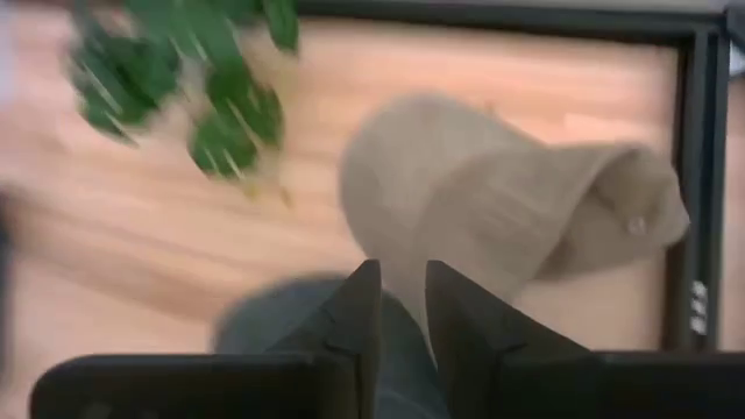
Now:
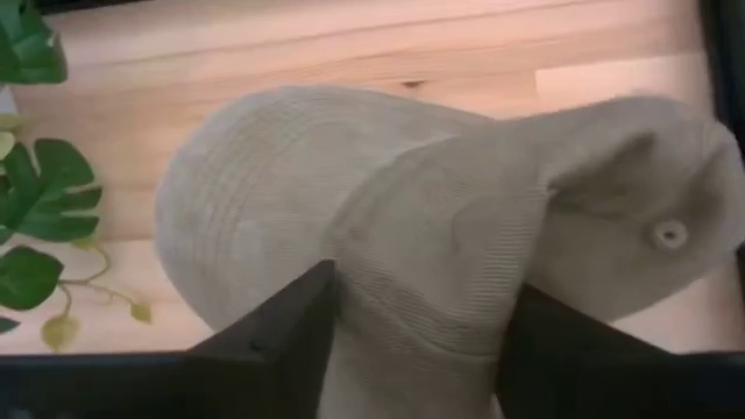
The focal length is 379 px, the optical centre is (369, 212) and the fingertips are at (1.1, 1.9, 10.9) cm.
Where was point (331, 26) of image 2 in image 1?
[454, 61]
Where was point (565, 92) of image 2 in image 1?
[580, 129]
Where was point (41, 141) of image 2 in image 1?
[269, 87]
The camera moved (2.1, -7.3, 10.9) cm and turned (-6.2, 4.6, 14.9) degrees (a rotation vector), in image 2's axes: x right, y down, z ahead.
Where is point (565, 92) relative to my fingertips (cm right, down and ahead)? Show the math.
Match in image 1: (580, 129)
Lens distortion: small
Without the rotation = (580, 129) rotated by (6.2, -4.6, -14.9) degrees = (516, 41)
Shift in y = 41 − 92 = -51 px
Pixels from centre = 41 − 212 = -171 px
Depth = (focal length × move down − pixels from centre × move ahead) / shift = (379 × (-7.3) − (-171) × 10.9) / (-51) = (-2766.7 − (-1863.9)) / (-51) = -902.8 / (-51) = 17.7 cm
Right of the camera = (x − centre x) × depth / focal length = (565 − 369) × 17.7 / 379 = 9.2 cm
Down from the camera = (y − centre y) × depth / focal length = (92 − 212) × 17.7 / 379 = -5.6 cm
From the fingertips = (right, down, depth) − fingertips = (9.2, -5.6, 17.7) − (1.1, 1.9, 10.9) = (8.1, -7.5, 6.8) cm
If I closed now, would that point be between the fingertips? no
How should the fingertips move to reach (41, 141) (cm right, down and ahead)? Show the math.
Match in image 1: (269, 87)
Lens distortion: small
Without the rotation = (269, 87) rotated by (6.2, -4.6, -14.9) degrees = (195, 72)
Shift in x = 195 − 41 = 154 px
Pixels from centre = 195 − 369 = -174 px
Depth = (focal length × move right − pixels from centre × move ahead) / shift = (379 × 2.1 − (-174) × 10.9) / 154 = (795.9 − (-1896.6)) / 154 = 2692.5 / 154 = 17.5 cm
Right of the camera ≈ -15.4 cm
Down from the camera ≈ -3.3 cm
From the fingertips = (right, down, depth) − fingertips = (-15.4, -3.3, 17.5) − (1.1, 1.9, 10.9) = (-16.5, -5.2, 6.6) cm
If I closed now, would that point be between the fingertips? no
